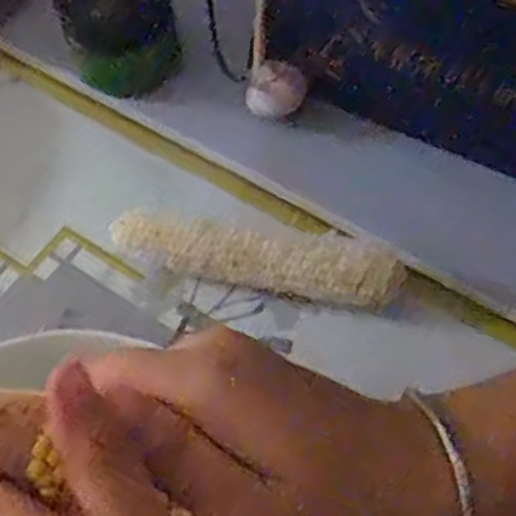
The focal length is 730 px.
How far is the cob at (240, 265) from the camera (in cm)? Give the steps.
Edges: (110, 232), (404, 280)
Physical size ≈ 16.0 cm
Size in the image = sqrt((404 - 110)^2 + (280 - 232)^2) = 298 px
Depth = focal length * physical size / size in the image = 730 * 16.0 / 298 = 39.2 cm
